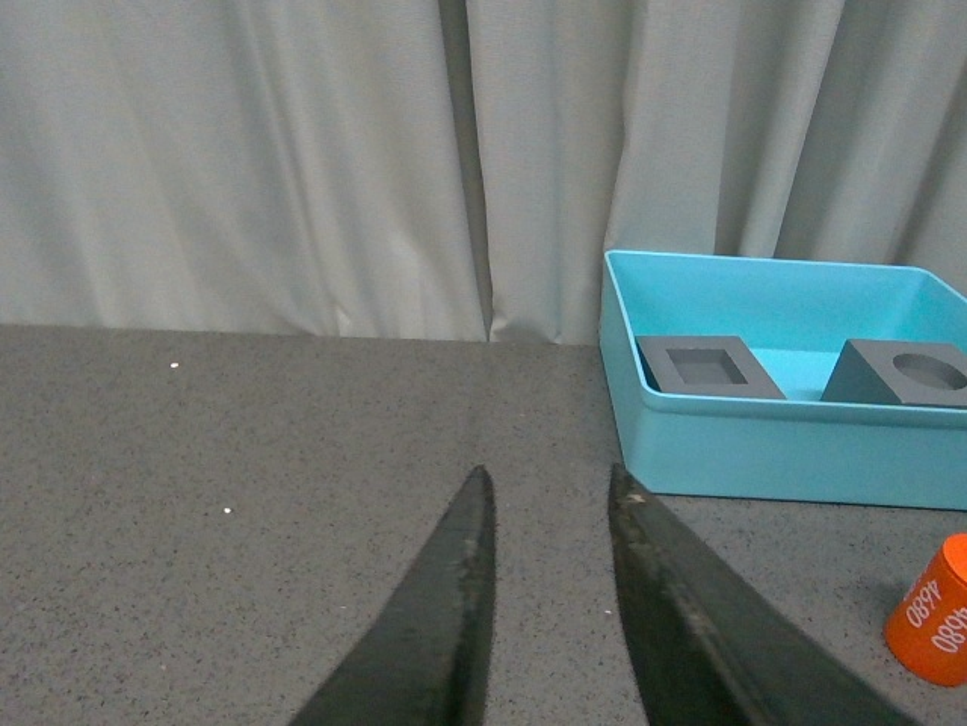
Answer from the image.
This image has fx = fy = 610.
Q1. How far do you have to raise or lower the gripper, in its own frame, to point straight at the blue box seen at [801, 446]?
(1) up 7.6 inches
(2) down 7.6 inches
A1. 2

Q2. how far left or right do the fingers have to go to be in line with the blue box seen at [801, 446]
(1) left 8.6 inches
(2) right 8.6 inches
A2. 2

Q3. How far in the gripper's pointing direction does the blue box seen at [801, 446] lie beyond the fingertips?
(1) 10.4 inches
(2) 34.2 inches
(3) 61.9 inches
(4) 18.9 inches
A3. 1

